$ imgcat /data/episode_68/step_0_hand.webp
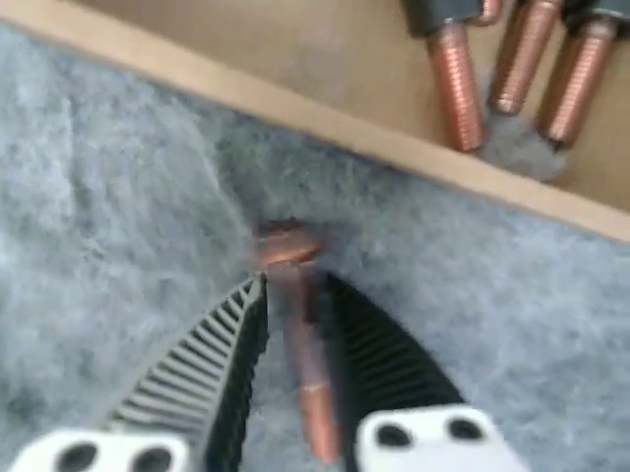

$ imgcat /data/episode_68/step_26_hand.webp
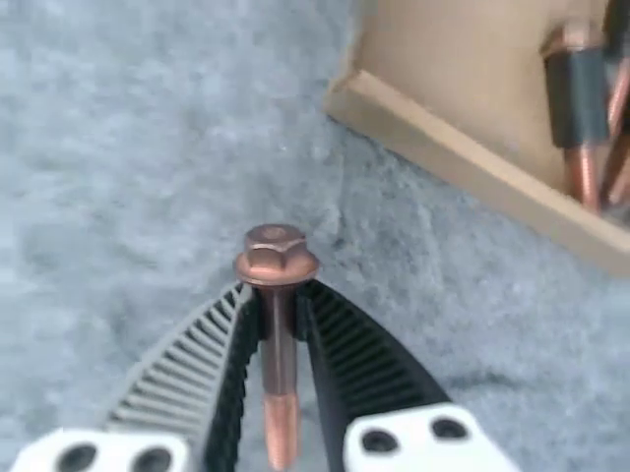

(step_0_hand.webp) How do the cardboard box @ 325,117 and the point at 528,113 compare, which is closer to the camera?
cardboard box @ 325,117

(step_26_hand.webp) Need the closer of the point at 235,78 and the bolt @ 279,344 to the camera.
bolt @ 279,344

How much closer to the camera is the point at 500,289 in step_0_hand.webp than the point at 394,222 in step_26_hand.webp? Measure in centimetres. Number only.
2.7

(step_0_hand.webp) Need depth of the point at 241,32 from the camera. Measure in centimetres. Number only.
11.9

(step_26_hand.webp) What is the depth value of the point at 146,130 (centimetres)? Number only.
15.7

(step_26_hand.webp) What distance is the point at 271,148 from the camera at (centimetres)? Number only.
16.3

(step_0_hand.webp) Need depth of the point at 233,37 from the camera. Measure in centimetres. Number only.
11.9

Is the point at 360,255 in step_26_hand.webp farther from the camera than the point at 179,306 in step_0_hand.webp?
Yes.

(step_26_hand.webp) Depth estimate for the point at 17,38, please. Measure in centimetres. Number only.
15.3

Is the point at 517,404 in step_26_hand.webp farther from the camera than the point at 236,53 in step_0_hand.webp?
Yes.

